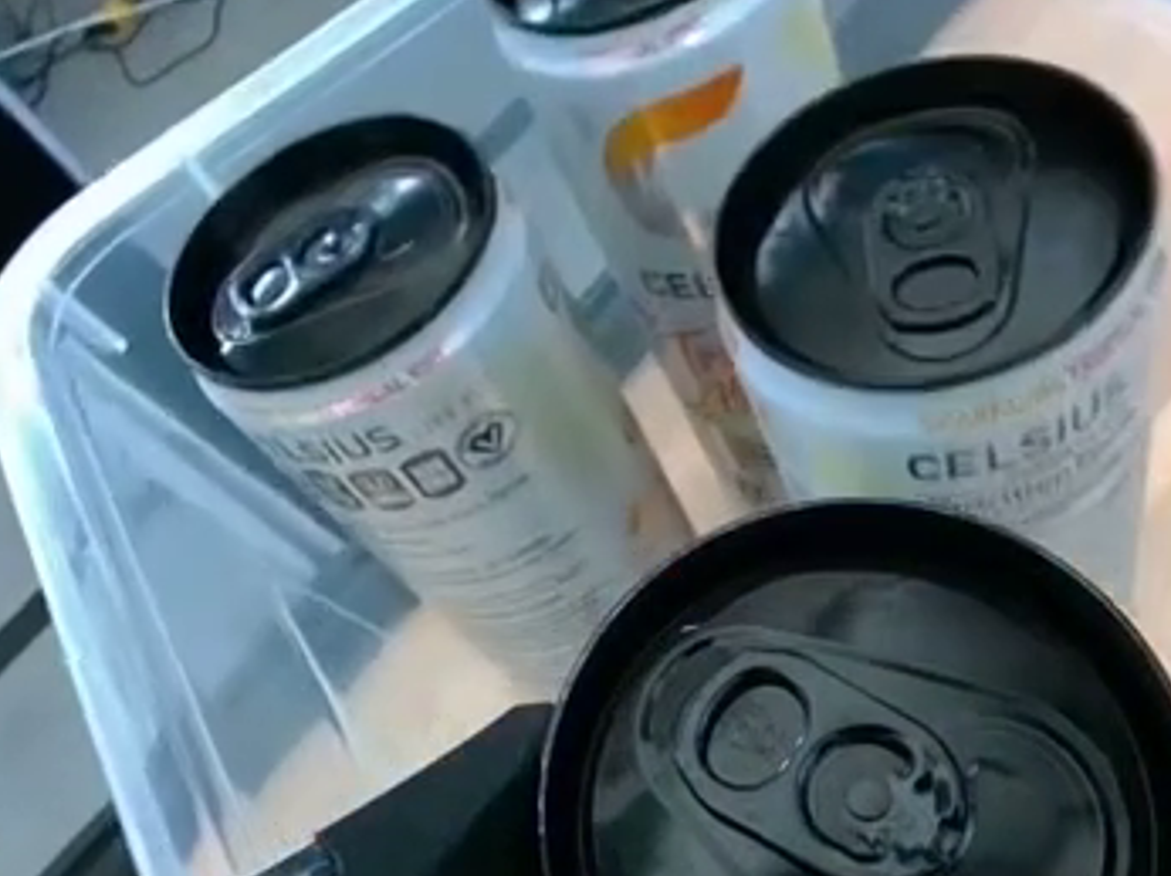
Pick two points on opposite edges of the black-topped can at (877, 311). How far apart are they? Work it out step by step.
True span ≈ 5.3 cm
Endpoints: (725, 297), (1153, 338)
Apparent span = √((1153 - 725)² + (338 - 297)²) = 430 px
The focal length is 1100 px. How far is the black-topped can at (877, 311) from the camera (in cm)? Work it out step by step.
Distance from the camera = focal length × true span / apparent span = 1100 × 5.3 / 430 = 13.6 cm
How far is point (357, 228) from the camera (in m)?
0.155
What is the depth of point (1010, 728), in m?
0.092
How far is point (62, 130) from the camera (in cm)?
220.7
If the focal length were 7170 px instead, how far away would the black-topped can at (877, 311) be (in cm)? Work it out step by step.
Distance from the camera = focal length × true span / apparent span = 7170 × 5.3 / 430 = 88.4 cm
